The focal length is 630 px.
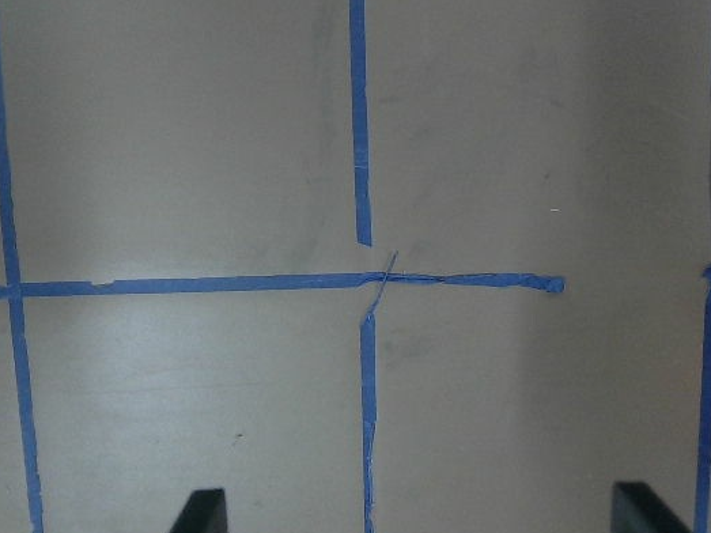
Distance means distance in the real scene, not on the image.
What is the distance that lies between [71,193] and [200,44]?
13.4 centimetres

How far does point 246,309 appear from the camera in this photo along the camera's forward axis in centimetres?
44.2

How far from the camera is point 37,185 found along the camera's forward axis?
435 millimetres

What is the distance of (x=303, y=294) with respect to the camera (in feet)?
1.44

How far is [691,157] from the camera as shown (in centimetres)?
41.7

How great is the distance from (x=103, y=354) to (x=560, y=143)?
347 millimetres

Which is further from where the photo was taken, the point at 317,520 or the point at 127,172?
the point at 317,520

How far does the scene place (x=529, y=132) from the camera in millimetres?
419

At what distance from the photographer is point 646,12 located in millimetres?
406

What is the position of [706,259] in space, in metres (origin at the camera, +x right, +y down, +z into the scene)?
(0.239, -0.005, 0.425)

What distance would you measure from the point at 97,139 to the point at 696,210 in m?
0.41

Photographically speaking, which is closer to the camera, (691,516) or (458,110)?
(458,110)

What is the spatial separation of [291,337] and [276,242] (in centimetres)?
6.7

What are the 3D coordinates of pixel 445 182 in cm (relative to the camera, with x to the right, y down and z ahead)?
(6.0, -5.6, 42.5)

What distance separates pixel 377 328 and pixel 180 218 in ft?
0.51

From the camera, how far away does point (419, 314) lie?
438mm

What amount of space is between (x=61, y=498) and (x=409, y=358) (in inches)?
10.85

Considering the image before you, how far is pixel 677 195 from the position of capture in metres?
0.42

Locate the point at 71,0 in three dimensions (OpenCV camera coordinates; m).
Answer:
(-0.186, -0.174, 0.417)

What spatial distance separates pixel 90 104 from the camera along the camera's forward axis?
0.43 m
